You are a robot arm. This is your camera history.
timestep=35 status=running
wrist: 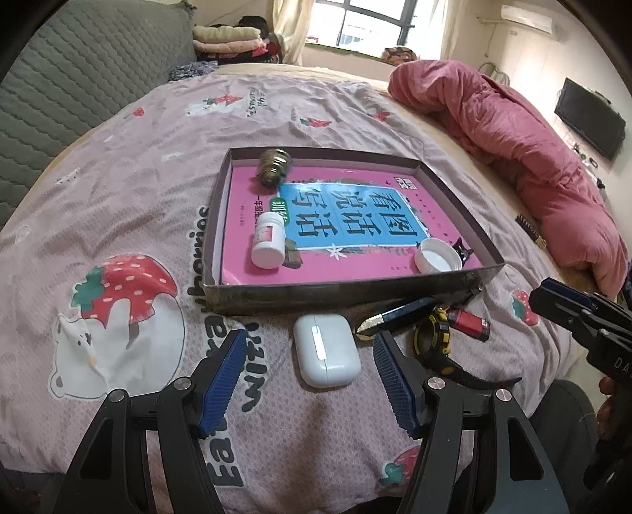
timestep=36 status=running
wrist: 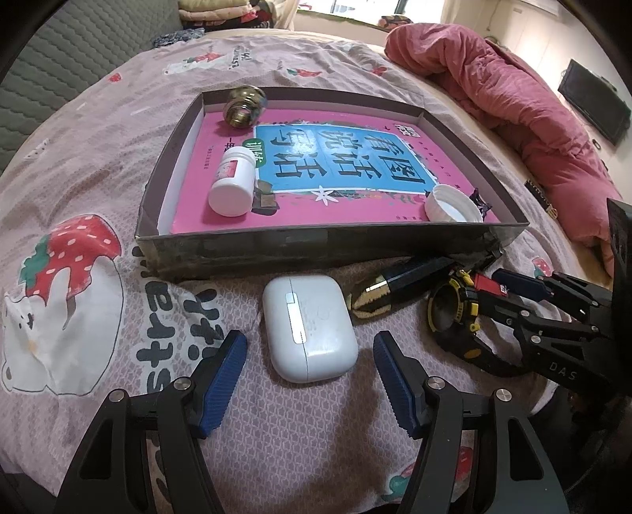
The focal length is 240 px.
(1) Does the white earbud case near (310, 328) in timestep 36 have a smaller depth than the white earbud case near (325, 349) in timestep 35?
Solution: yes
